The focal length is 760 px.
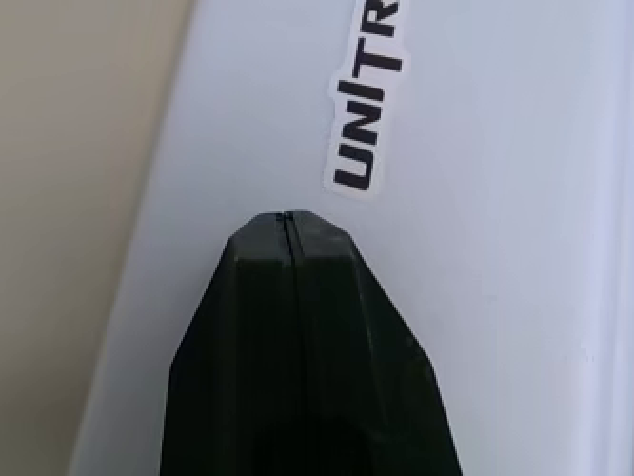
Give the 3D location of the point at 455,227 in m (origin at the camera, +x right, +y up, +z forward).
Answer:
(0.024, 0.002, 0.137)

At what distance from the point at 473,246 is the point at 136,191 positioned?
7.3 cm

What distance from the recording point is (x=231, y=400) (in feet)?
0.249

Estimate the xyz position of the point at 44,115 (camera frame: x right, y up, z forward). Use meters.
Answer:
(-0.063, 0.028, 0.167)

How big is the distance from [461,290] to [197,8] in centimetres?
8.9

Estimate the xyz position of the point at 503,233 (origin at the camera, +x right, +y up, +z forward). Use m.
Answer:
(0.032, 0.001, 0.137)

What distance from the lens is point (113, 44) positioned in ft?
0.571

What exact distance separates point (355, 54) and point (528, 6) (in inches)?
1.43

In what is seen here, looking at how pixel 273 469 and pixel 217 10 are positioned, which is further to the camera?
pixel 217 10

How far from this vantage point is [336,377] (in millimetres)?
75

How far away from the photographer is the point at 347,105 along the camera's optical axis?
145mm

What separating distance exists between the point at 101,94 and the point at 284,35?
4.7 cm

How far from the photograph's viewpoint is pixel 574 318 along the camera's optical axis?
0.136m

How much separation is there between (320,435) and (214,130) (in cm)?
8.8

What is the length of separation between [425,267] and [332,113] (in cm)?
3.5

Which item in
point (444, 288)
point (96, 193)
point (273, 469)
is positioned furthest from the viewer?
point (96, 193)

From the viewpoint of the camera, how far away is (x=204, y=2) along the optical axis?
16.5cm

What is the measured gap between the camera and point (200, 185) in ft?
0.471

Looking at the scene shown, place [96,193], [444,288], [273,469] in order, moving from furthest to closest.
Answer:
[96,193], [444,288], [273,469]

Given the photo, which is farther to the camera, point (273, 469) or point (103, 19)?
point (103, 19)

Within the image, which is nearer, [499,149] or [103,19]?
[499,149]

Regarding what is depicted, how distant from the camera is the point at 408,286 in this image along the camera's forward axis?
0.133 meters

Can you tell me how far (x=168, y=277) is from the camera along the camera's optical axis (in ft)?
0.462
